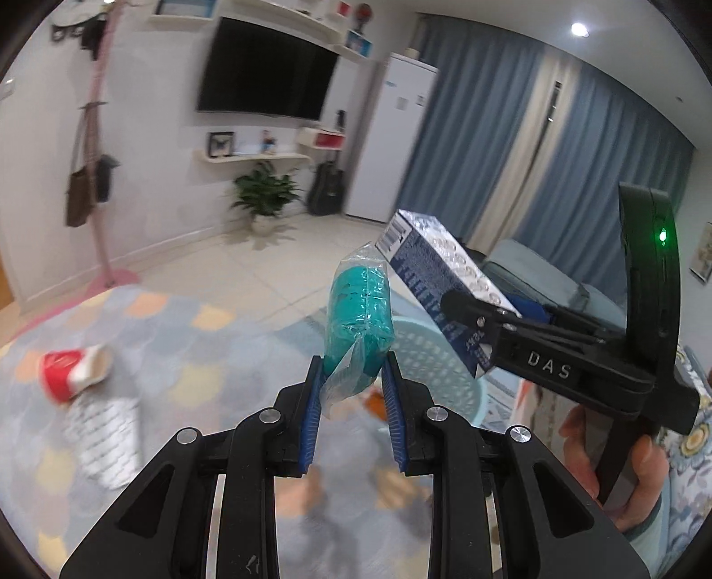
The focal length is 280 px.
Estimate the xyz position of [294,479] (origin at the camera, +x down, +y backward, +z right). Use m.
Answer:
(0.153, -0.181, -0.050)

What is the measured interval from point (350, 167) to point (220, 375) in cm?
261.1

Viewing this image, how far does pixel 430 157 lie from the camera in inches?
98.21

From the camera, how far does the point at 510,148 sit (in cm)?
199.7

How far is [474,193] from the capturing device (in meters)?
2.344

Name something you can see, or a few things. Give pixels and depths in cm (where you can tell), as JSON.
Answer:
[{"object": "worktop", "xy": [185, 357], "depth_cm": 23.5}, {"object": "white dotted wrapper", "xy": [104, 429]}, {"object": "red paper cup", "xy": [70, 368]}, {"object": "clear plastic packet", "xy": [358, 307]}]

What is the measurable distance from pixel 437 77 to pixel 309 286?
2387 mm

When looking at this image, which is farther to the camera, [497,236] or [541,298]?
[497,236]

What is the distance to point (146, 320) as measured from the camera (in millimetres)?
248

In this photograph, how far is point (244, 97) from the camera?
1.286 metres

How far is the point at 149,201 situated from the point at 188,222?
34.5cm

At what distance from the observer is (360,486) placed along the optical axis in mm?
190

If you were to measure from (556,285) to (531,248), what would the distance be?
739 mm

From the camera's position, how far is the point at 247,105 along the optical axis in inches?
52.84

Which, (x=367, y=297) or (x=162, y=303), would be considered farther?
(x=162, y=303)

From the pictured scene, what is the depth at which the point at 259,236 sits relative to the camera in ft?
6.284

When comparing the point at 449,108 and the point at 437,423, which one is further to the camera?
the point at 449,108

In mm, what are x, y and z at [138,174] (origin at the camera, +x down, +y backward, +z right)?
(-643, -1079, -1200)
